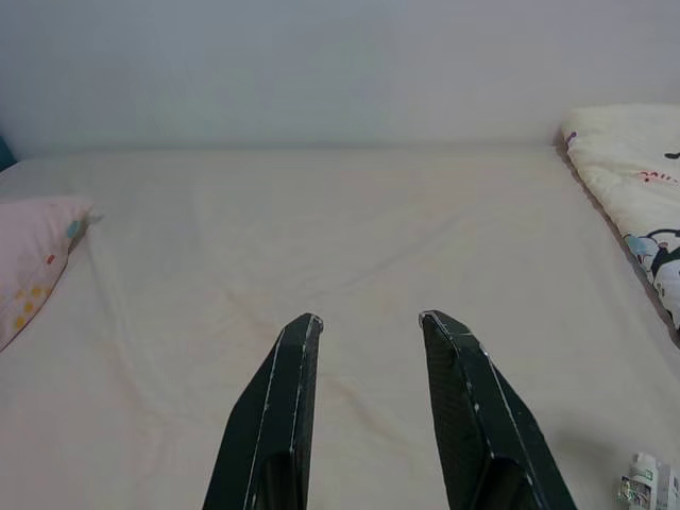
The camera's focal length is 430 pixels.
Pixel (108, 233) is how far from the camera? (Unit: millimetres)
That's 774 mm.
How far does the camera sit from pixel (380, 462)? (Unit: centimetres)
Somewhere near 44 cm.
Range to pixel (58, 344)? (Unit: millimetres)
585 mm from the camera.
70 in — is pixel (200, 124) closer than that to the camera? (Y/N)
Y
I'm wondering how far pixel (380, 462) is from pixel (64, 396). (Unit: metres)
roughly 0.38 m
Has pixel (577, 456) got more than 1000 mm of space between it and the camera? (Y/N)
N
